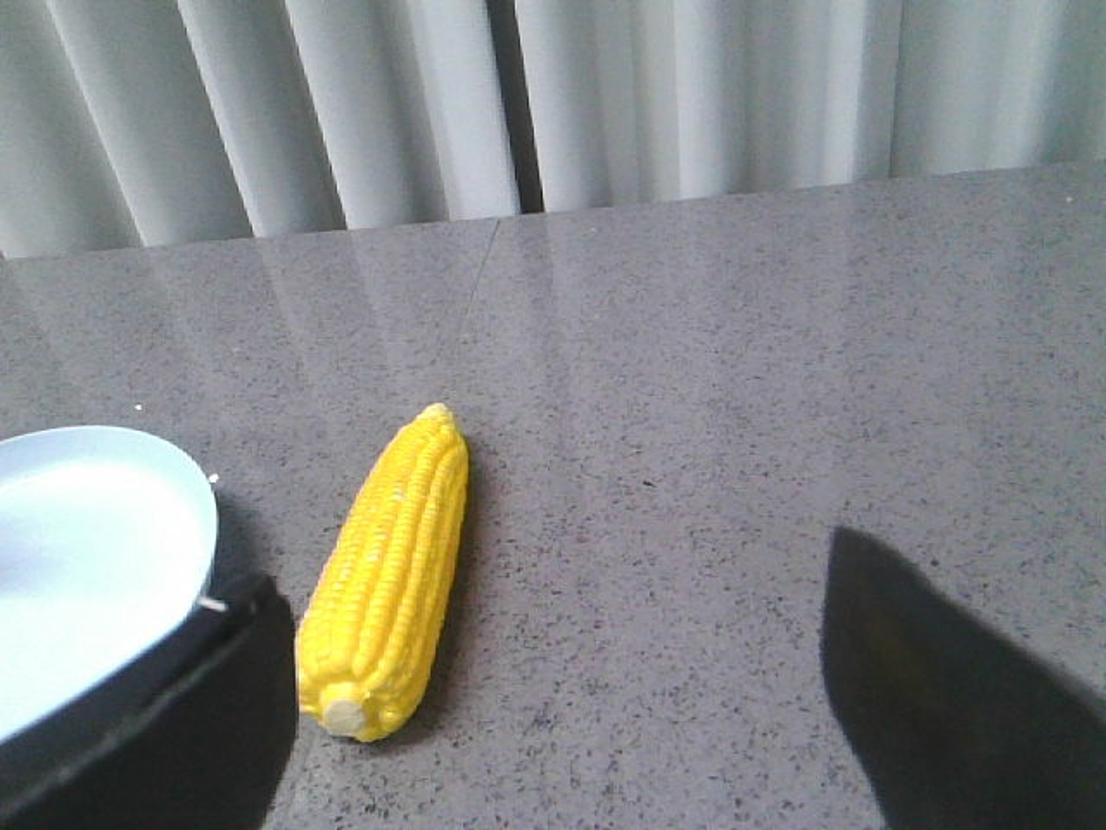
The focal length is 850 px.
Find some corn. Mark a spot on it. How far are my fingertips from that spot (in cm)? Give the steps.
Where the fingertips would meet: pixel (569, 628), depth ≈ 11.7 cm
Corn: pixel (367, 640), depth ≈ 28.7 cm
Forward = object depth − fingertip depth = 28.7 − 11.7 = 17.0 cm
Right of the fingertips ≈ -6.4 cm
Down from the fingertips ≈ 5.1 cm
Straight-line distance = √(forward² + right² + down²) = √(17.0² + (-6.4)² + 5.1²) = 18.9 cm
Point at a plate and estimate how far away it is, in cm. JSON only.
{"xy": [109, 523], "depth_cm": 42.5}
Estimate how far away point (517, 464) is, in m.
0.43
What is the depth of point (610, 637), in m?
0.33
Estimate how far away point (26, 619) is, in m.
0.38
